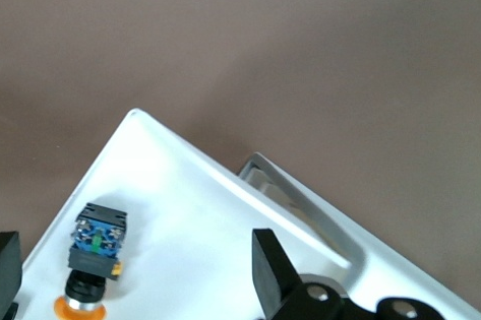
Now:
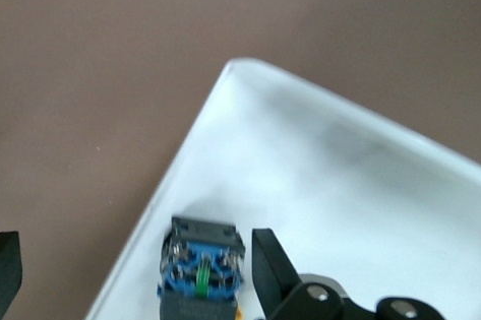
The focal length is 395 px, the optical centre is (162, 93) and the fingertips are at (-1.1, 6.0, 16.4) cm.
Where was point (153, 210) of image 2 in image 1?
[74, 198]
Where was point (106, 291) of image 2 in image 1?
[38, 247]
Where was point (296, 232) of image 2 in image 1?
[165, 222]
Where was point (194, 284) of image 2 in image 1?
[91, 245]
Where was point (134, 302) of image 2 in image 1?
[56, 256]
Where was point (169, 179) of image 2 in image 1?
[86, 179]
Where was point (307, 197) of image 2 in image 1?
[174, 201]
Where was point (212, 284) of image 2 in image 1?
[102, 246]
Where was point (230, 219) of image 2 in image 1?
[124, 209]
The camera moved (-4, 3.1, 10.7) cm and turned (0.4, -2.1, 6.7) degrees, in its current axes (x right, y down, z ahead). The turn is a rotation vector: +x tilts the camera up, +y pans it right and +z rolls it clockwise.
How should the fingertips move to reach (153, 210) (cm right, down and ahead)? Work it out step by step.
In image 1: (74, 198)
Lens distortion: small
With the camera's turn undone = (74, 198) rotated by (-0.4, 2.1, -6.7) degrees = (102, 209)
Parallax in x = 102 - 153 = -51 px
Pixels from centre = 102 - 162 = -60 px
Depth = (focal length · move right - pixels from centre · move ahead) / parallax = (395 · (-4) - (-60) · 10.7) / (-51) = (-1580 - (-642)) / (-51) = -938 / (-51) = 18.4 cm
Right of the camera = (x - centre x) · depth / focal length = (153 - 162) · 18.4 / 395 = -0.4 cm
Down from the camera = (y - centre y) · depth / focal length = (210 - 93) · 18.4 / 395 = 5.5 cm
From the fingertips = (right, down, depth) - fingertips = (-0.4, 5.5, 18.4) - (-1.1, 6.0, 16.4) = (0.7, -0.5, 2.0) cm
Would closing now pinch that exact spot? no
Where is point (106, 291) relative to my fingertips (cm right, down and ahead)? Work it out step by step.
In image 1: (38, 247)
Lens distortion: small
With the camera's turn undone = (38, 247) rotated by (-0.4, 2.1, -6.7) degrees = (72, 261)
Parallax in x = 72 - 106 = -34 px
Pixels from centre = 72 - 162 = -90 px
Depth = (focal length · move right - pixels from centre · move ahead) / parallax = (395 · (-4) - (-90) · 10.7) / (-34) = (-1580 - (-963)) / (-34) = -617 / (-34) = 18.1 cm
Right of the camera = (x - centre x) · depth / focal length = (106 - 162) · 18.1 / 395 = -2.6 cm
Down from the camera = (y - centre y) · depth / focal length = (291 - 93) · 18.1 / 395 = 9.1 cm
From the fingertips = (right, down, depth) - fingertips = (-2.6, 9.1, 18.1) - (-1.1, 6.0, 16.4) = (-1.5, 3.1, 1.7) cm
Would closing now pinch that exact spot? no
